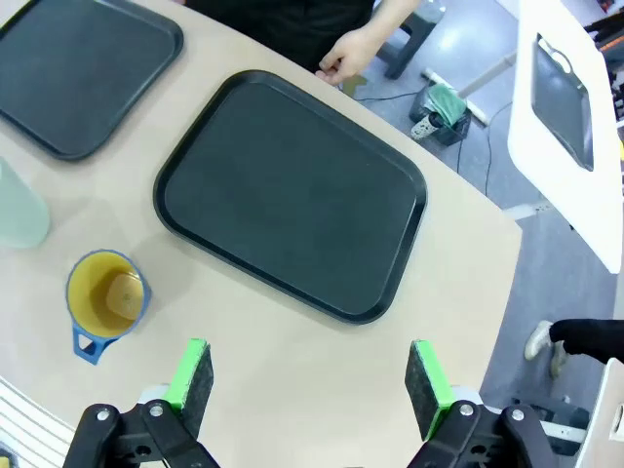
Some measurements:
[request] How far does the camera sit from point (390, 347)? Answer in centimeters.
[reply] Seen from the camera, point (390, 347) lies at a depth of 48 cm.
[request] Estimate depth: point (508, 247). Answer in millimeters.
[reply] Measured from the camera, point (508, 247) is 588 mm away.
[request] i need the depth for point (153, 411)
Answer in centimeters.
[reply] The camera sees point (153, 411) at a depth of 8 cm.
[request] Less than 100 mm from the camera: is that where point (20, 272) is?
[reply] no
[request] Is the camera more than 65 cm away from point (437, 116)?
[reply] yes
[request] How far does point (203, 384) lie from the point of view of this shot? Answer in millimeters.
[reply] The distance from the camera to point (203, 384) is 115 mm.
